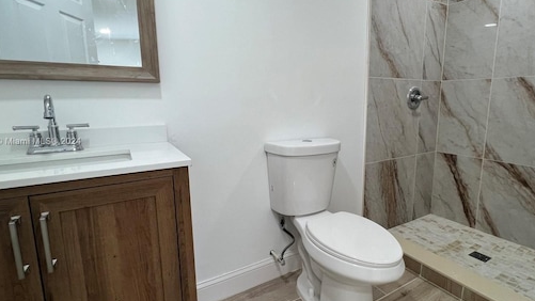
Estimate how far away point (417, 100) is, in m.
1.90
